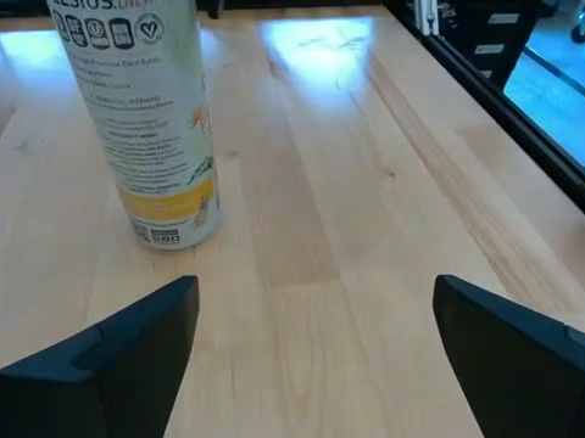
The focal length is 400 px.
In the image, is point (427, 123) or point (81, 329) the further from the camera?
point (427, 123)

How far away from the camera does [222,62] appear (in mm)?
407

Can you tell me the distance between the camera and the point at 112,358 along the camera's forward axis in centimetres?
6.1

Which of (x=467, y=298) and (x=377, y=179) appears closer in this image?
(x=467, y=298)

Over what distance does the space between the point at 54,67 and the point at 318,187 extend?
30.6cm

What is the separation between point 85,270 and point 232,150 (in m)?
0.140

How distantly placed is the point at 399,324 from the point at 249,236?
0.334 feet

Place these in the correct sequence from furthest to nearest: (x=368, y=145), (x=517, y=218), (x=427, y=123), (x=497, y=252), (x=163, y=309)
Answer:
(x=427, y=123), (x=368, y=145), (x=517, y=218), (x=497, y=252), (x=163, y=309)

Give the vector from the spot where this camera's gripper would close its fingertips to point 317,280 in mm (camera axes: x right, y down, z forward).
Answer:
(9, 15, 118)

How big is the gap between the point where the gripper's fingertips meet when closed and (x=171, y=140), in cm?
11.1

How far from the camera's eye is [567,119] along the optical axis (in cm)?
191.9

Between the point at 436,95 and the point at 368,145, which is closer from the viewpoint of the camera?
the point at 368,145

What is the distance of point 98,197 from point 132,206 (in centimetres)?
7.0

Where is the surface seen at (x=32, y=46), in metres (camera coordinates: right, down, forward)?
(-0.282, -0.187, 0.413)

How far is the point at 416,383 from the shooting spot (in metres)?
0.190

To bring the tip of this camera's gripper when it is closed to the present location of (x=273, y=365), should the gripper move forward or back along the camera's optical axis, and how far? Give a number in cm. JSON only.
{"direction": "forward", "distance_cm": 8.2}

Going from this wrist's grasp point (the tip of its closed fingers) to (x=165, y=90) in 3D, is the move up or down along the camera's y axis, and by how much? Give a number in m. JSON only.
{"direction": "up", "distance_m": 0.074}

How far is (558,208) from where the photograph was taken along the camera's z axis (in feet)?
0.930

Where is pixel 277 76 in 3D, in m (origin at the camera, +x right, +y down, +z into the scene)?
(-0.016, -0.143, 0.395)

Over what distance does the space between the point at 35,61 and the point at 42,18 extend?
118mm

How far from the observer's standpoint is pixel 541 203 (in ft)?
0.937

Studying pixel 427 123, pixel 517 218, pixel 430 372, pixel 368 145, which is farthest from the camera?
pixel 427 123

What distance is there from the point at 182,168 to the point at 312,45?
12.44 inches

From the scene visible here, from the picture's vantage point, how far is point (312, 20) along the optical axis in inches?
19.70

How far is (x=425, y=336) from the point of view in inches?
8.18

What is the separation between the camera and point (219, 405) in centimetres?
17.7

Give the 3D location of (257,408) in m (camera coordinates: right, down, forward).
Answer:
(-0.016, 0.086, 0.177)
